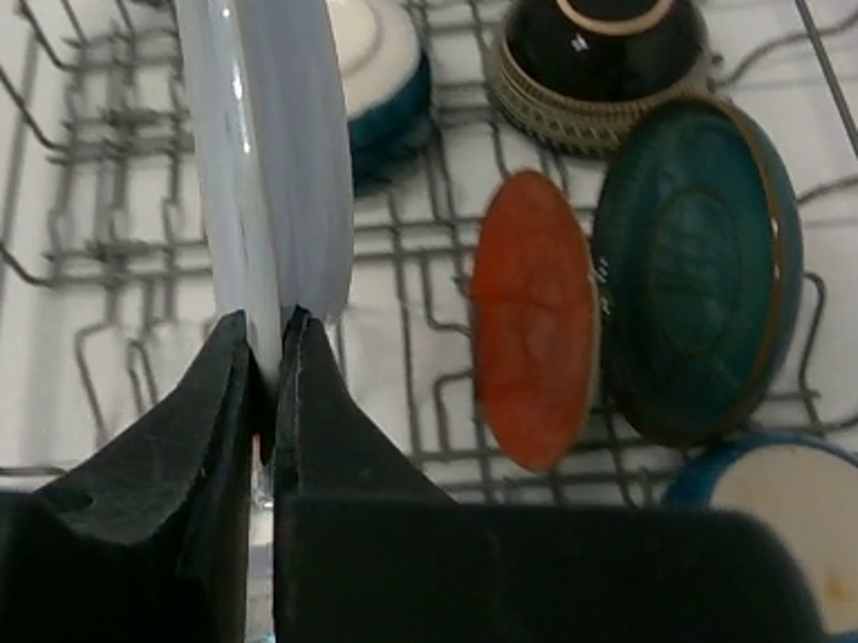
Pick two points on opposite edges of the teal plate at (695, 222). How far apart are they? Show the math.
Physical span ~ 13.1 cm
Edges: (684, 100), (714, 437)
Span in pixels = sqrt((714 - 684)**2 + (437 - 100)**2) = 338 px
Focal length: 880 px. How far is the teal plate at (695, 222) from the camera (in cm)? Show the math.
Depth = focal length * physical span / span in pixels = 880 * 13.1 / 338 = 34.1 cm
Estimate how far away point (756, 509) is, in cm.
29.8
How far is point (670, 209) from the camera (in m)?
0.368
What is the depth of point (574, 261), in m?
0.314
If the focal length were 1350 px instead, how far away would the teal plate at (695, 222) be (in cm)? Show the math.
Depth = focal length * physical span / span in pixels = 1350 * 13.1 / 338 = 52.3 cm
